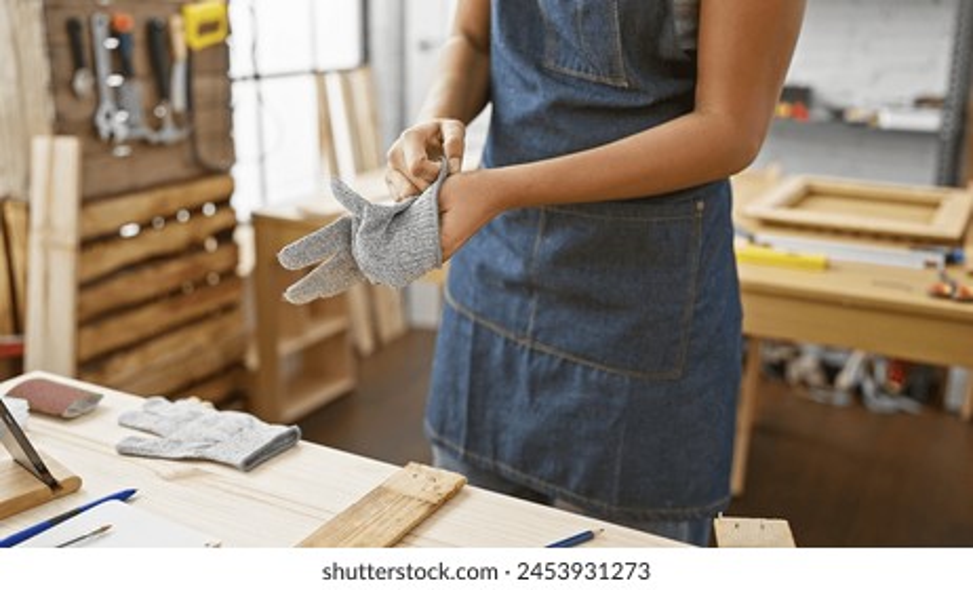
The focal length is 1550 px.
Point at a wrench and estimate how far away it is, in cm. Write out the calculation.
Pixel: (102, 76)
Endpoints: (95, 13), (114, 140)
Apparent size = √((114 - 95)² + (140 - 13)²) = 128 px
Physical size ≈ 26.1 cm
Depth = focal length × physical size / apparent size = 1550 × 26.1 / 128 = 316.1 cm
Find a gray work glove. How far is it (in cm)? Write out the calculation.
Pixel: (203, 435)
Endpoints: (118, 422), (295, 443)
Apparent size = √((295 - 118)² + (443 - 422)²) = 178 px
Physical size ≈ 22.8 cm
Depth = focal length × physical size / apparent size = 1550 × 22.8 / 178 = 198.5 cm
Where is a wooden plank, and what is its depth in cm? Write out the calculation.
Pixel: (53, 256)
Endpoints: (51, 371), (55, 138)
Apparent size = √((55 - 51)² + (371 - 138)²) = 233 px
Physical size ≈ 45.0 cm
Depth = focal length × physical size / apparent size = 1550 × 45.0 / 233 = 299.4 cm
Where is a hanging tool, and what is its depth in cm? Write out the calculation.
Pixel: (129, 79)
Endpoints: (118, 13), (137, 138)
Apparent size = √((137 - 118)² + (138 - 13)²) = 126 px
Physical size ≈ 25.9 cm
Depth = focal length × physical size / apparent size = 1550 × 25.9 / 126 = 318.6 cm
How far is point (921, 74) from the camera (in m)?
4.268
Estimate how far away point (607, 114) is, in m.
2.058
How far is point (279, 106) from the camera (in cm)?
423.9
